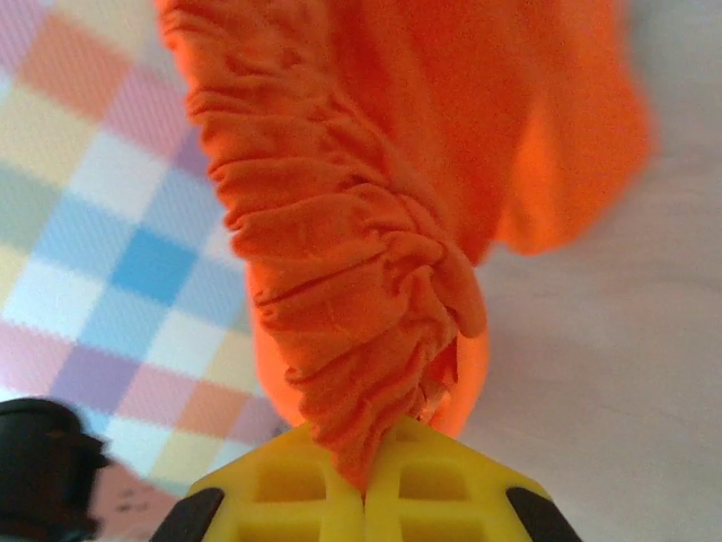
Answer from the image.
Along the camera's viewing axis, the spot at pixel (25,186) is 485mm out.
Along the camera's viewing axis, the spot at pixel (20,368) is 534mm out.
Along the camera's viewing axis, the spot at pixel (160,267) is 580mm out.
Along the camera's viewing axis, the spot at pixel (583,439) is 370mm out.
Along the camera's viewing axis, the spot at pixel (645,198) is 414mm out.
